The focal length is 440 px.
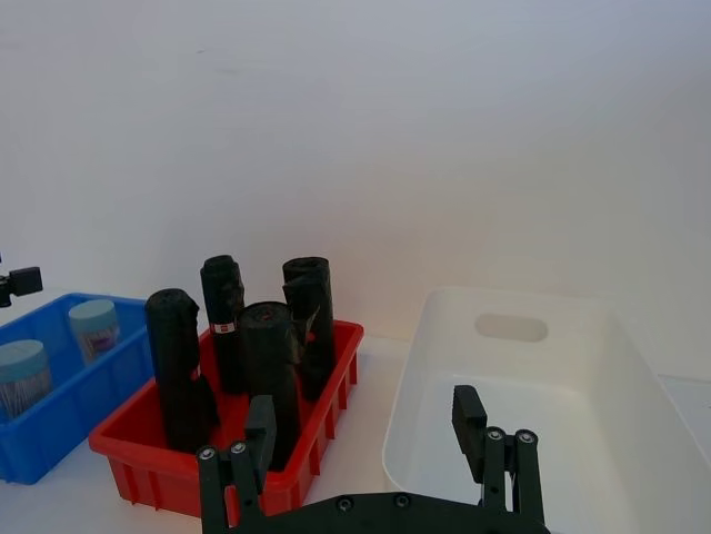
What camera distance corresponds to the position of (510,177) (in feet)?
1.611

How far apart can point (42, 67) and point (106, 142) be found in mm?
126

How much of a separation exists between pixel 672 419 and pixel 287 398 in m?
0.287

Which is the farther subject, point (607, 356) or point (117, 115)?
point (117, 115)

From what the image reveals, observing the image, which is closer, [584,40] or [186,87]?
[584,40]

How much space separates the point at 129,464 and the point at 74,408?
132 mm

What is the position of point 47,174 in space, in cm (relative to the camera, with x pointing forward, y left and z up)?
(67.6, 47.8, 14.6)

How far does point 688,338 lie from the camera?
51.5cm

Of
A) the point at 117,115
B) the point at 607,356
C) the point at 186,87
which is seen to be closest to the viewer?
the point at 607,356

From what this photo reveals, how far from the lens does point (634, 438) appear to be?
364 mm

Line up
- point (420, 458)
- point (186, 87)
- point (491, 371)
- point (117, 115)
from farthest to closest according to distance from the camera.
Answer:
point (117, 115)
point (186, 87)
point (491, 371)
point (420, 458)

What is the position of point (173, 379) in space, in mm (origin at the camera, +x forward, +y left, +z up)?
(379, 156, -98)

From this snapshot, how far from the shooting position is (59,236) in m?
0.726

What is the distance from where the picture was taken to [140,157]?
618 mm

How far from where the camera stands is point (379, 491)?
392 millimetres

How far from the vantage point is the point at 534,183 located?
19.16 inches

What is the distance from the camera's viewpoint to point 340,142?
1.739 feet

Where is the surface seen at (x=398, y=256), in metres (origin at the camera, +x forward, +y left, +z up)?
(0.574, -0.058, 0.014)

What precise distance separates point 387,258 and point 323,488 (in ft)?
0.957

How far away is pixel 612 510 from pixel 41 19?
84.3cm

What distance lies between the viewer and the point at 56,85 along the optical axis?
1.990ft

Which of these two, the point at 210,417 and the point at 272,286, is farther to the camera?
the point at 272,286

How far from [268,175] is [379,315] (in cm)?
24.5
